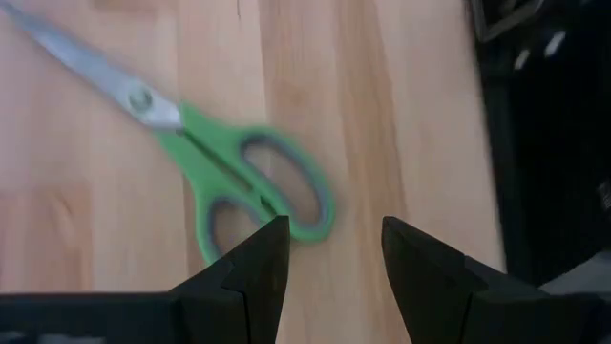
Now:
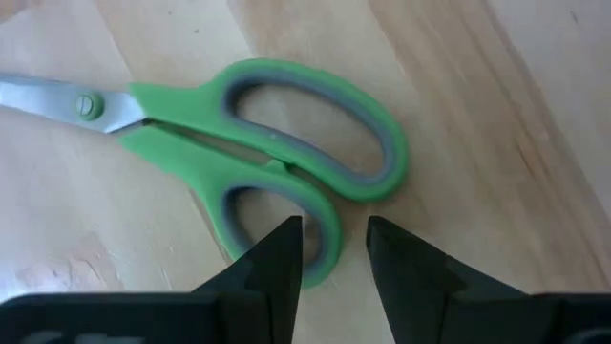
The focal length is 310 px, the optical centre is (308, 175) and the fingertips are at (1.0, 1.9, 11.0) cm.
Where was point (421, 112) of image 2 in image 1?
[349, 198]
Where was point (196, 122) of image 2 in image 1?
[217, 148]
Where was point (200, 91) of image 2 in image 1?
[229, 129]
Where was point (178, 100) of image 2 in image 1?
[212, 128]
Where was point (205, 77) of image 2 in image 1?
[232, 121]
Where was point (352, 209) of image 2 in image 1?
[292, 243]
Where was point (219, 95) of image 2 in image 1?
[239, 136]
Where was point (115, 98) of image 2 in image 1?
[162, 102]
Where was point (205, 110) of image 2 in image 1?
[226, 143]
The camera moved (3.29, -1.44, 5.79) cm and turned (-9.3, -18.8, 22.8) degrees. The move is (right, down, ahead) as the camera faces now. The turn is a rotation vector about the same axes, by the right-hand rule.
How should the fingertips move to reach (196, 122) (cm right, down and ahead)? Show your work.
Same point in image 1: (217, 148)
Lens distortion: small
Without the rotation = (217, 148) rotated by (9.3, 18.8, -22.8) degrees = (305, 117)
Parallax in x = 305 - 196 = 109 px
Pixels from centre = 305 - 308 = -3 px
Depth = (focal length * move right - pixels from centre * move ahead) / parallax = (310 * 3.29 - (-3) * 5.79) / 109 = (1019.9 - (-17.37)) / 109 = 1037.27 / 109 = 9.5 cm
Right of the camera = (x - centre x) * depth / focal length = (196 - 308) * 9.5 / 310 = -3.4 cm
Down from the camera = (y - centre y) * depth / focal length = (122 - 175) * 9.5 / 310 = -1.6 cm
Offset = (right, down, depth) - fingertips = (-3.4, -1.6, 9.5) - (1.0, 1.9, 11.0) = (-4.4, -3.5, -1.5) cm
Between the fingers? no
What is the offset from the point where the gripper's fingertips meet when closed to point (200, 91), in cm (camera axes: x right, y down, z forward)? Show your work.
Same point in image 1: (229, 129)
Lens distortion: small
Without the rotation = (229, 129) rotated by (9.3, 18.8, -22.8) degrees = (308, 94)
Parallax in x = 308 - 200 = 108 px
Pixels from centre = 308 - 308 = 0 px
Depth = (focal length * move right - pixels from centre * move ahead) / parallax = (310 * 3.29 - 0 * 5.79) / 108 = (1019.9 - 0) / 108 = 1019.9 / 108 = 9.4 cm
Right of the camera = (x - centre x) * depth / focal length = (200 - 308) * 9.4 / 310 = -3.3 cm
Down from the camera = (y - centre y) * depth / focal length = (91 - 175) * 9.4 / 310 = -2.5 cm
Offset = (right, down, depth) - fingertips = (-3.3, -2.5, 9.4) - (1.0, 1.9, 11.0) = (-4.3, -4.4, -1.6) cm
Between the fingers? no
